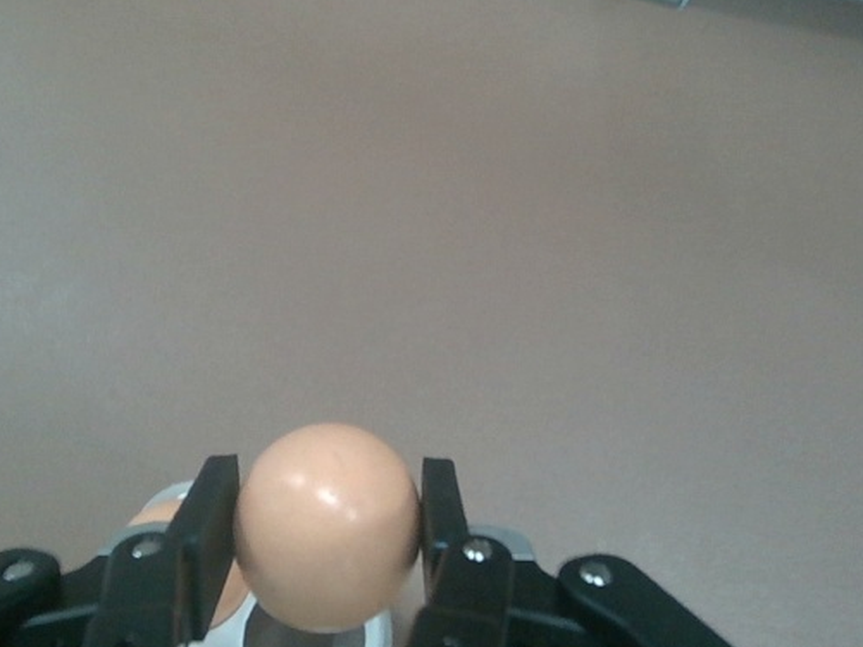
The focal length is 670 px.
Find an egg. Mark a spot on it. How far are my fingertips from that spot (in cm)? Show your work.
Where the fingertips would meet: at (334, 504), depth ≈ 16.4 cm
Egg: at (326, 525), depth ≈ 13.5 cm
Forward = object depth - fingertip depth = 13.5 - 16.4 = -2.9 cm
Right of the fingertips ≈ 0.0 cm
Down from the fingertips ≈ -0.6 cm
Straight-line distance = √(forward² + right² + down²) = √((-2.9)² + 0.0² + (-0.6)²) = 3.0 cm
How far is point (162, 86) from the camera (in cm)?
43.0
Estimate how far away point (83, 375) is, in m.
0.321
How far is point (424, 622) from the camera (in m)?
0.092
